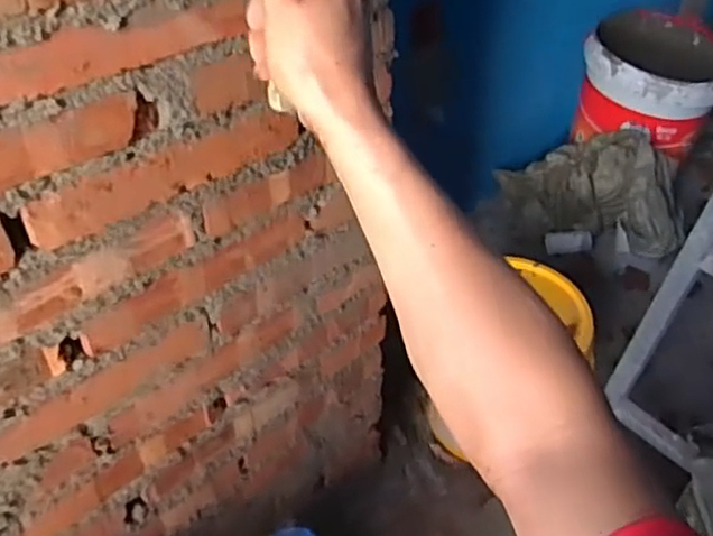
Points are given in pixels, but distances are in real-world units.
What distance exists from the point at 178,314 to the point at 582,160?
1.07m

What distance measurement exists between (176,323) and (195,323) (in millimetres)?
22

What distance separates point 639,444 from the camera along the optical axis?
1.07 metres

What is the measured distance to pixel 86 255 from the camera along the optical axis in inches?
23.79

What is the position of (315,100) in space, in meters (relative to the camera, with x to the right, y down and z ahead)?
(-0.022, -0.100, 0.444)

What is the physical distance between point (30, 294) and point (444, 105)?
0.79 m

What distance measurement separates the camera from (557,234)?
153.9 cm

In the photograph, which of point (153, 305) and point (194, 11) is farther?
point (153, 305)

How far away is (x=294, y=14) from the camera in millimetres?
437

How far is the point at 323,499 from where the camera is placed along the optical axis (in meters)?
1.11

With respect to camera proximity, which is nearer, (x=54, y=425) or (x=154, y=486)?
(x=54, y=425)

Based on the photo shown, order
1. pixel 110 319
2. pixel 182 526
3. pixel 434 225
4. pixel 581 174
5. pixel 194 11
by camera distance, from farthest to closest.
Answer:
1. pixel 581 174
2. pixel 182 526
3. pixel 110 319
4. pixel 194 11
5. pixel 434 225

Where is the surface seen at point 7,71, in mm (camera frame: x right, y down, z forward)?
(-206, -122, 492)

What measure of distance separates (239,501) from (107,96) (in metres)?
0.55

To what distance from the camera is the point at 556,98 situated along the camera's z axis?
5.120 feet

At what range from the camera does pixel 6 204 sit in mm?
541

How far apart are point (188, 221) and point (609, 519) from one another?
0.42m

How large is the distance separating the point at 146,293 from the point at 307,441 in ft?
1.29

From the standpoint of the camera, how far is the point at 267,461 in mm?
939

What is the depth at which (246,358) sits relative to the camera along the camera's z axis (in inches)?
31.95

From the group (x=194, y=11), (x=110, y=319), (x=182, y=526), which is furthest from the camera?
(x=182, y=526)

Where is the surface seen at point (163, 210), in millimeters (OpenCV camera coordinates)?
(-147, -48, 629)
